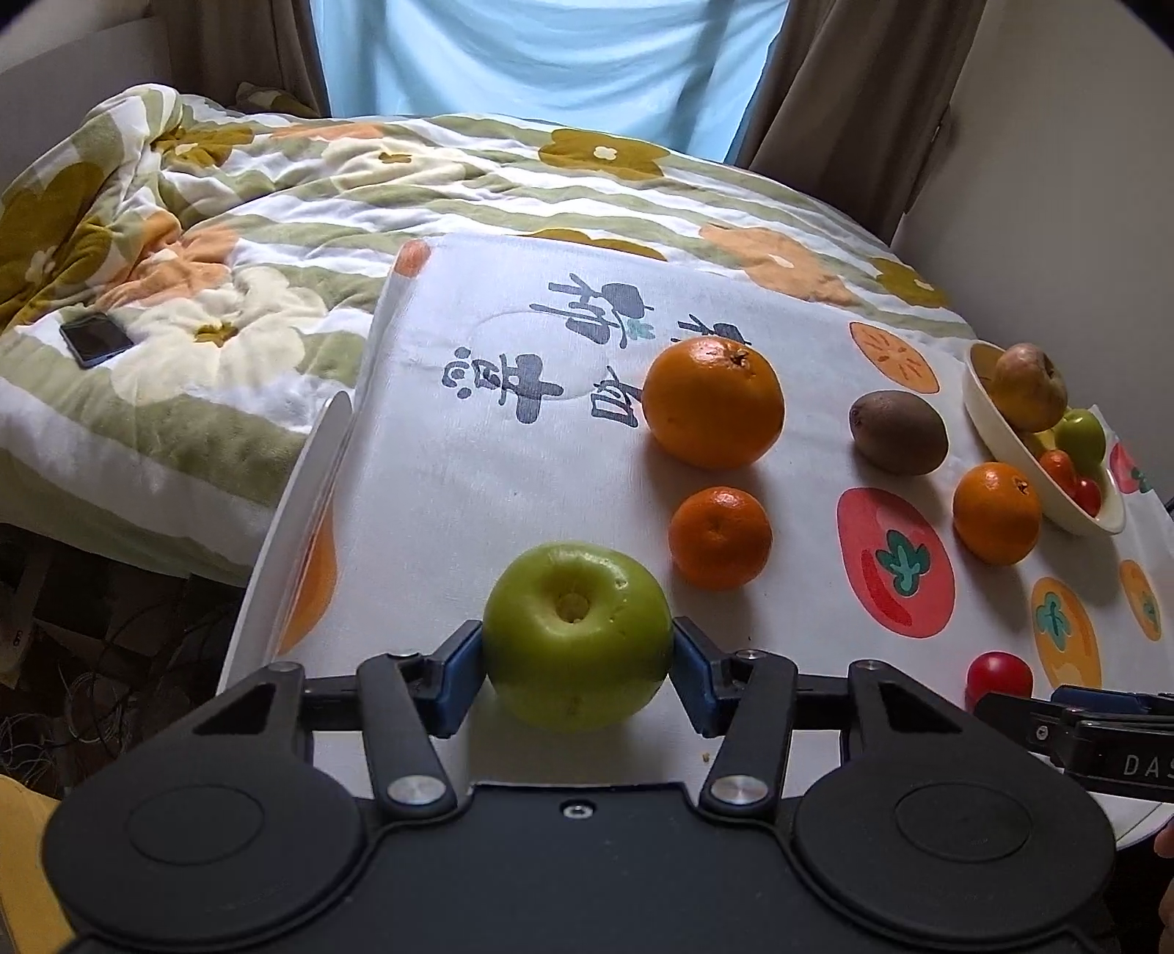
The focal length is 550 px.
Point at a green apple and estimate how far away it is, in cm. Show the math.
Position in the image: (577, 635)
Edges: (483, 636), (672, 636)
Apparent size = 672 - 483 = 189 px
Real size ≈ 4.6 cm
Depth = focal length · real size / apparent size = 550 · 4.6 / 189 = 13.4 cm
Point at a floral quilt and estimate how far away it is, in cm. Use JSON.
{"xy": [221, 243], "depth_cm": 61.6}
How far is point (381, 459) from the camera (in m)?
0.20
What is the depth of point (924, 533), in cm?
24.7
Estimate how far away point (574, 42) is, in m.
1.08
